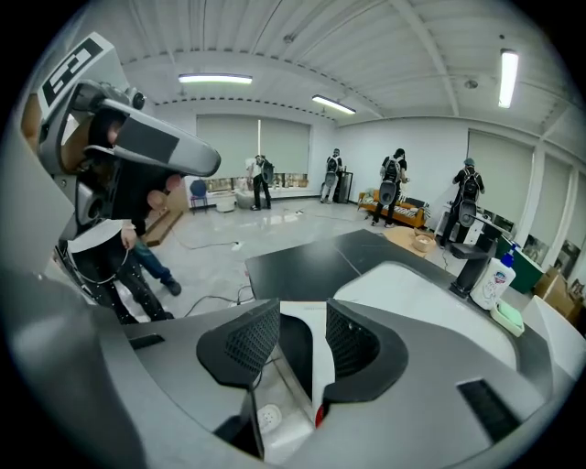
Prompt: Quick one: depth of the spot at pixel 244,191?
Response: Estimated at 350.7 centimetres.

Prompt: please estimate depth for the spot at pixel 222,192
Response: Roughly 342.6 centimetres.

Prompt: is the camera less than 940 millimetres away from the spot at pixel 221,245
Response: no

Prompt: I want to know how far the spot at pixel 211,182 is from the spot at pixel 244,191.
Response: I get 100.7 centimetres.

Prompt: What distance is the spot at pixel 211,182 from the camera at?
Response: 328.3 centimetres from the camera.

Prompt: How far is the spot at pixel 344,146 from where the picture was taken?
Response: Roughly 405.0 centimetres.

